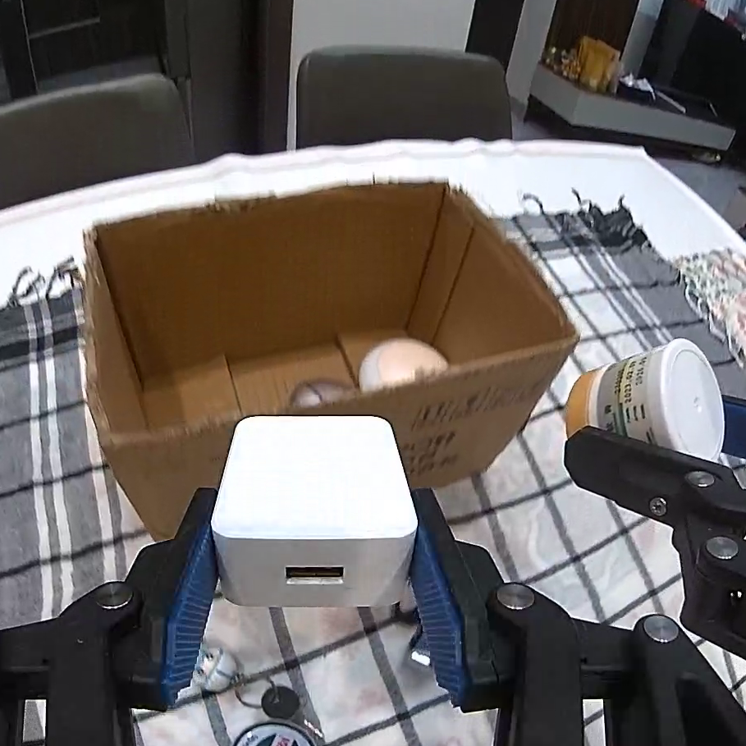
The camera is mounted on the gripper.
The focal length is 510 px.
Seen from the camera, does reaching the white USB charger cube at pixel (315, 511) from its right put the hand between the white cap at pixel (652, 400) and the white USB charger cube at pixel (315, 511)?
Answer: Yes
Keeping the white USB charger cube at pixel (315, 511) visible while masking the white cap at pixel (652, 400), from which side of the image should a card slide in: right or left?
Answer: Right
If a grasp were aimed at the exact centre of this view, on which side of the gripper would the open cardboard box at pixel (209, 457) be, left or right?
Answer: Left
